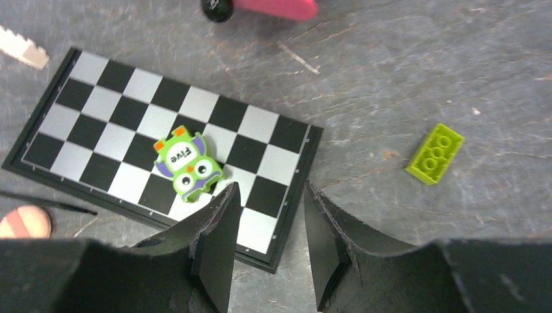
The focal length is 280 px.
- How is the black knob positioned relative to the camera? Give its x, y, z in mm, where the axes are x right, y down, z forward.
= (-49, -131, 257)
